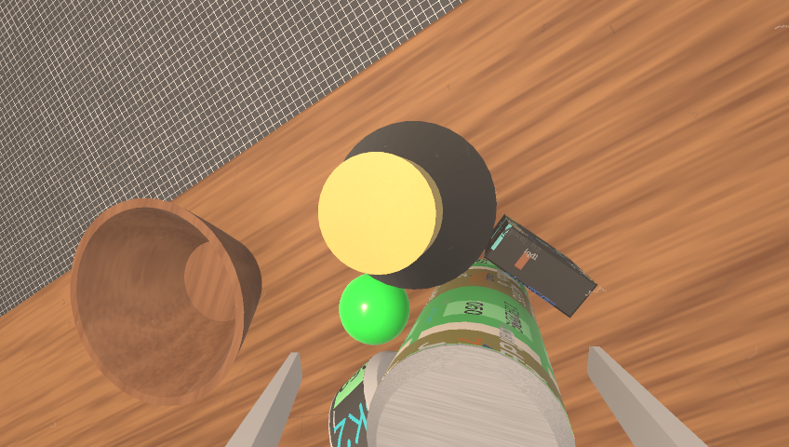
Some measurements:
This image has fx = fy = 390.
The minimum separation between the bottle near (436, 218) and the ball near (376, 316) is 2.2 cm.
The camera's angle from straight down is 15 deg.
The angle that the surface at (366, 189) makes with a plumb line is 90 deg.
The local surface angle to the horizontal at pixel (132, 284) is 65 deg.
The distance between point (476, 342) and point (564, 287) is 6.8 cm.
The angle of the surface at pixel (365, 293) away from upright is 51 deg.
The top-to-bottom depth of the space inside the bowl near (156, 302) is 5.4 cm.
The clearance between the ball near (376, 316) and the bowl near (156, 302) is 4.8 cm.
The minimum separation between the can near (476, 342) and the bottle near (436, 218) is 0.8 cm.
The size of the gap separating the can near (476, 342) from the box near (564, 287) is 0.6 cm.
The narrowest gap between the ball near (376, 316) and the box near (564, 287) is 5.2 cm.
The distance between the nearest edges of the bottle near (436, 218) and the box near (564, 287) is 0.3 cm.
